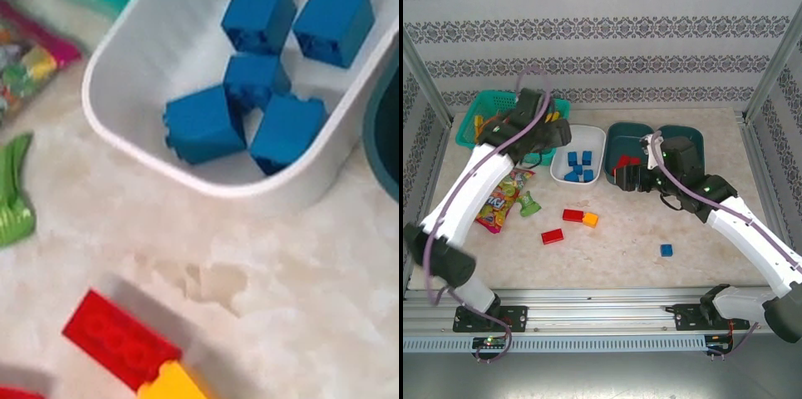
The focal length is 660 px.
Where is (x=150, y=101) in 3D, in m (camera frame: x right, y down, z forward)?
(-0.033, -0.066, 0.440)

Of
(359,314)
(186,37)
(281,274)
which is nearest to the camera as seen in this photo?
(359,314)

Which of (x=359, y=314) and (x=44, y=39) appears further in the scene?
(x=44, y=39)

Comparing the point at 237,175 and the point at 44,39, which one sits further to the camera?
the point at 44,39

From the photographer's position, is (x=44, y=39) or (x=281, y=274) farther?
(x=44, y=39)

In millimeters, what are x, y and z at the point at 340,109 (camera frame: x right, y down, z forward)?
(69, -44, 323)

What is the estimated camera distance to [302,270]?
0.369 metres

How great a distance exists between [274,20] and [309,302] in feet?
0.569

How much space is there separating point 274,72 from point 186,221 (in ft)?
0.342

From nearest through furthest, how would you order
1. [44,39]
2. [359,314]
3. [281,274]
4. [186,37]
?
[359,314], [281,274], [186,37], [44,39]

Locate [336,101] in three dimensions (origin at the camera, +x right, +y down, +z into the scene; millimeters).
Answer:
(82, -59, 398)

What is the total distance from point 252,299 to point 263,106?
0.380 ft

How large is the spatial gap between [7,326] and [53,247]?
0.058 metres

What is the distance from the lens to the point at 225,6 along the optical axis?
455 millimetres

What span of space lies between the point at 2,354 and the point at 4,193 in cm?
10.8

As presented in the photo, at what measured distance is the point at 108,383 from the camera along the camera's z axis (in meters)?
0.386

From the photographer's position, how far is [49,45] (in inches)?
18.97

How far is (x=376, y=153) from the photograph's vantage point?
0.308 meters

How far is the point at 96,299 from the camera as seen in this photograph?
1.263 ft

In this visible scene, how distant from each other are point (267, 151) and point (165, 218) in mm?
85

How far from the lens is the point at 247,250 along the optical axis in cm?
38.6

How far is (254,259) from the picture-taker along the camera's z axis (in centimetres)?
38.2

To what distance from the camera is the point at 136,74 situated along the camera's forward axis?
427mm
